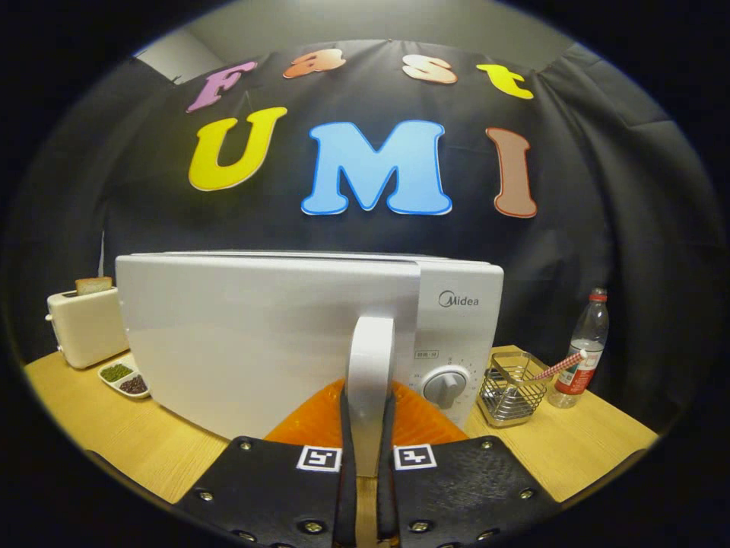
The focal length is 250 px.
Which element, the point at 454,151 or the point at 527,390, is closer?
the point at 527,390

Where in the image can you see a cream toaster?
[87,325]

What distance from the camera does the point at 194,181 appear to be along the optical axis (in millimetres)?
543

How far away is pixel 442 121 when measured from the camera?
51.9cm

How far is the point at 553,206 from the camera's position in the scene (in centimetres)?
52.1

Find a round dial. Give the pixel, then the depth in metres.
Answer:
(445,385), 0.178 metres

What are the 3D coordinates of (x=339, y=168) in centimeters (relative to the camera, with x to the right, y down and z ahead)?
(-5.9, -28.1, 53.0)

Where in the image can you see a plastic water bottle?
[582, 349]

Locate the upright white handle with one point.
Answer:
(370, 358)

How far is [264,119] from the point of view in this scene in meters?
0.534

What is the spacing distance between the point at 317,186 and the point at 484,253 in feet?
1.400

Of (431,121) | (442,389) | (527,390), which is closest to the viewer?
(442,389)

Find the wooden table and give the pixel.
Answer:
(124, 441)

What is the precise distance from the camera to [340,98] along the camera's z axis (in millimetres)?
528

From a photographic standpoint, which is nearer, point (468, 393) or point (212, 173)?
point (468, 393)

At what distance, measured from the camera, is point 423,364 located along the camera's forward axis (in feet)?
0.603

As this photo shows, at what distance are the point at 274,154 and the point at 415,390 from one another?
641 millimetres

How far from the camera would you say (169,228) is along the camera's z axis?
55.2cm

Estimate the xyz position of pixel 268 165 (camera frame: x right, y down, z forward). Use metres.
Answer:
(-0.241, -0.314, 0.538)

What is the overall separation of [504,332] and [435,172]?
0.486m

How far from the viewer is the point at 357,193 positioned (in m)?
0.531

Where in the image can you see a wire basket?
[512,388]

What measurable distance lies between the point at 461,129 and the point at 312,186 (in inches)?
16.84
